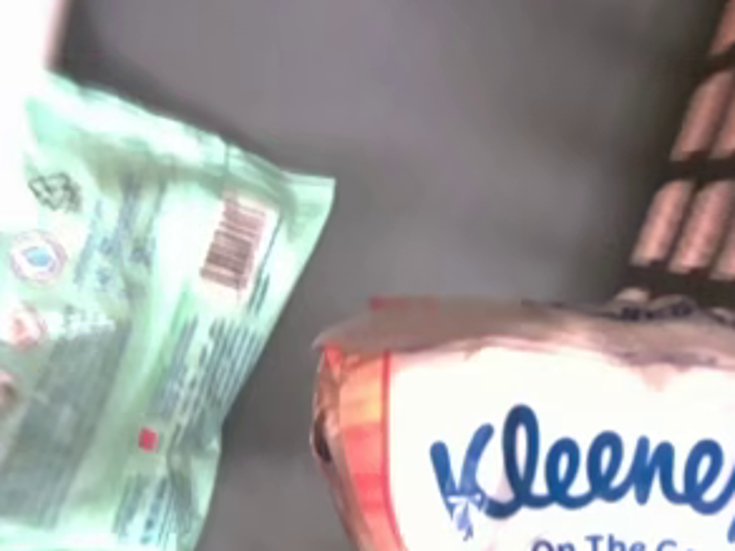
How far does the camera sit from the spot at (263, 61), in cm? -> 26.8 cm
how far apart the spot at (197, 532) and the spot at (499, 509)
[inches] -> 8.5 in
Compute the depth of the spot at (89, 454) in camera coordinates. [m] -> 0.240 m
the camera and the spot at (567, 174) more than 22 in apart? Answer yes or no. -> no
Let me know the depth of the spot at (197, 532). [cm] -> 25.6 cm
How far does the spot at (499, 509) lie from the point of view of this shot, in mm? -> 57 mm
